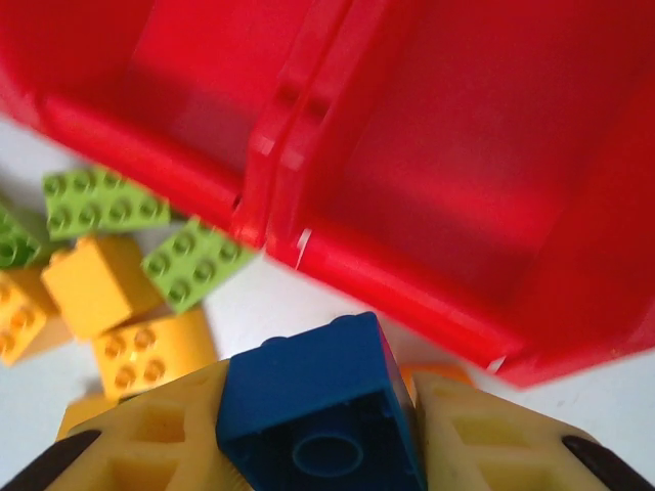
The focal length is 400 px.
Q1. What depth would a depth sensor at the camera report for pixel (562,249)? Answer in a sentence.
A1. Its depth is about 16.6 centimetres.

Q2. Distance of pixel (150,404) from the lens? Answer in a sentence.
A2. The camera is 7.2 centimetres from pixel (150,404).

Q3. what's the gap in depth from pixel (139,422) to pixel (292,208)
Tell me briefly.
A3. Roughly 6.9 centimetres.

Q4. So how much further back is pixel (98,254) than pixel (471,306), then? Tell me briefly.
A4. About 2.8 centimetres.

